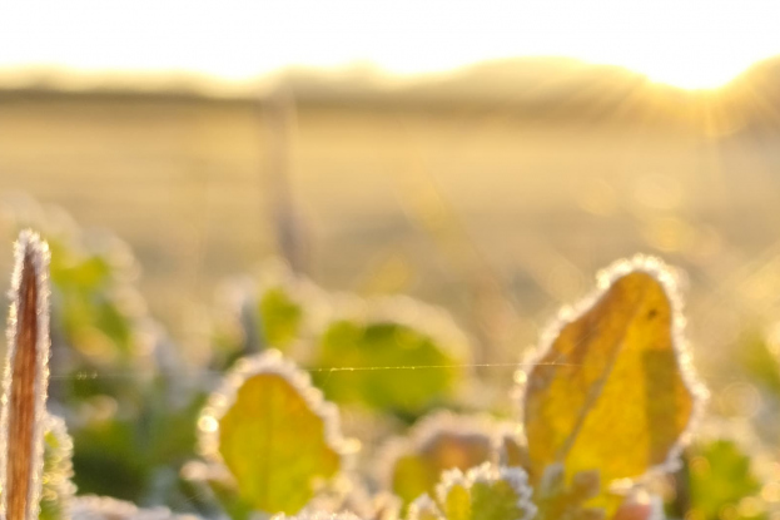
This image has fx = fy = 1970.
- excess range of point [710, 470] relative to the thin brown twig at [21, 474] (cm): 8.4
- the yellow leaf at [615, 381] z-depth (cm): 16.7
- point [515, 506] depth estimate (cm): 15.8
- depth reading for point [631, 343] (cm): 16.7
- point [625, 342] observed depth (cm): 16.7
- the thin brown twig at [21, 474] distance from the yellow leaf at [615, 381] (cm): 5.6
